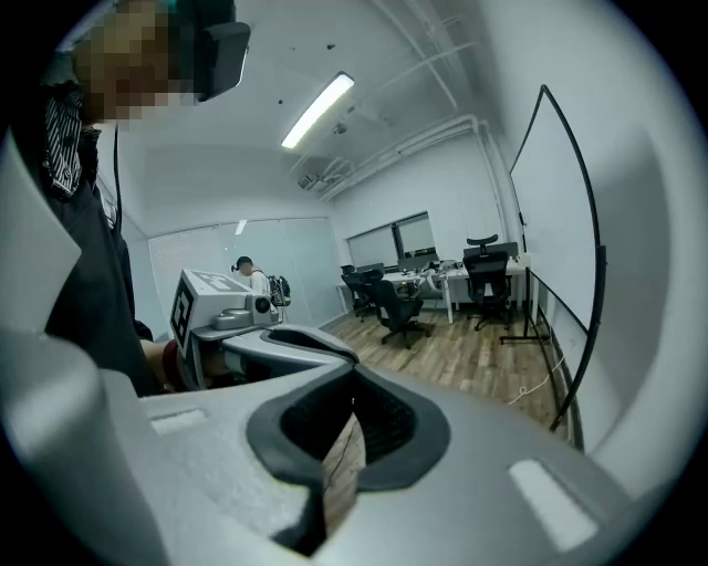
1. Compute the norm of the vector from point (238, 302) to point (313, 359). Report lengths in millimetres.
Roughly 114 mm.
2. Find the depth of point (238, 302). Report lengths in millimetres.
Around 156 mm.
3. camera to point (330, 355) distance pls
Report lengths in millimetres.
It's about 105 mm away.
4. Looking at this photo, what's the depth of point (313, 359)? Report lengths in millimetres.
Somewhere near 102 mm.
